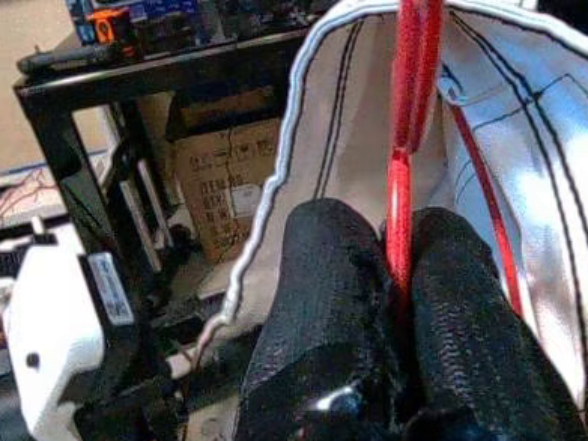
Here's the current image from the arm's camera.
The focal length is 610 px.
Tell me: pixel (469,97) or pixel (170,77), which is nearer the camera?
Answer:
pixel (469,97)
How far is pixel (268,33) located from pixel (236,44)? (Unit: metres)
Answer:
0.060
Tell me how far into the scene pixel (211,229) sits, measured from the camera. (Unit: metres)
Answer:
1.505
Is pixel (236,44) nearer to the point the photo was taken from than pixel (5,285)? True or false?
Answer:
False
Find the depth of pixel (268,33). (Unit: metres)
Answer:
1.082
